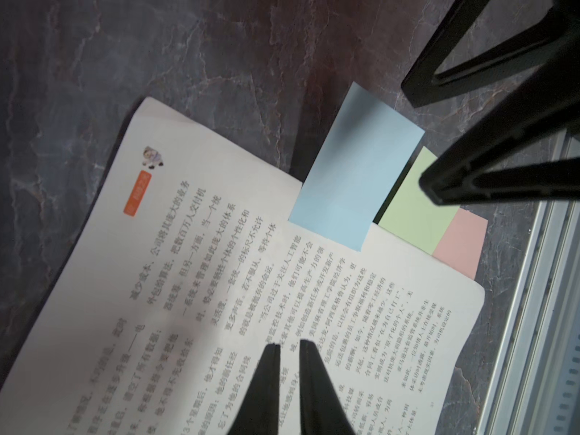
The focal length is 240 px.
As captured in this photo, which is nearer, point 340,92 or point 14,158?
point 14,158

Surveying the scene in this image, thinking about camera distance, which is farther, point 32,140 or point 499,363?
point 499,363

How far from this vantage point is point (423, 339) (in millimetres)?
183

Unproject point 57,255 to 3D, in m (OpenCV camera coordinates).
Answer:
(-0.110, 0.017, 0.115)

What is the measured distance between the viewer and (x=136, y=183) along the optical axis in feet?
0.390

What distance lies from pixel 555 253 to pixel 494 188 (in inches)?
8.91

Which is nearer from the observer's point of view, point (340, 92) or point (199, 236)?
point (199, 236)

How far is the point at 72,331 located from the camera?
0.385 feet

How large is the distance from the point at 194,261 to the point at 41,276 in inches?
2.64

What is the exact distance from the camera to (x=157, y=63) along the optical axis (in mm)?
122

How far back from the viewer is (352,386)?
16.4 centimetres

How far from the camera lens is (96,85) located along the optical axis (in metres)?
0.115

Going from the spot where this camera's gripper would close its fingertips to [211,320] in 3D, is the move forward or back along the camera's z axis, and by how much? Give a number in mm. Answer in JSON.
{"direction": "forward", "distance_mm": 39}

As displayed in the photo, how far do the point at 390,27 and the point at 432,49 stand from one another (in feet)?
0.191

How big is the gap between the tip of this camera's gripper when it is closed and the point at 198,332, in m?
0.063

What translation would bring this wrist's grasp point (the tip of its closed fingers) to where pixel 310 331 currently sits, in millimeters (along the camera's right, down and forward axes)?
(13, 17, 57)

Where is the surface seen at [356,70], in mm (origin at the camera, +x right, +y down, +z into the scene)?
(42, -87, 153)

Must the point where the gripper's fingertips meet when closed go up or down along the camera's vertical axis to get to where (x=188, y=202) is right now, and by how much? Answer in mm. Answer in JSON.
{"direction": "up", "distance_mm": 57}

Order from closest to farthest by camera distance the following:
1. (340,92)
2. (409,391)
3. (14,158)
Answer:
(14,158)
(340,92)
(409,391)

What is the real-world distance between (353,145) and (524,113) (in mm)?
82

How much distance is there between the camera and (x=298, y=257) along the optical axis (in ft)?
0.481

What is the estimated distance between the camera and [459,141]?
85mm

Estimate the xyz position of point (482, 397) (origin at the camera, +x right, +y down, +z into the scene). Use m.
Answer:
(0.167, 0.146, 0.211)

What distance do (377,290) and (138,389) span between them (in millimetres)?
148

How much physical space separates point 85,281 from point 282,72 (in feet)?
0.473

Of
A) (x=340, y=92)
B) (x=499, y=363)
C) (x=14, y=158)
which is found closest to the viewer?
(x=14, y=158)

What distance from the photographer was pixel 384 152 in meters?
0.146
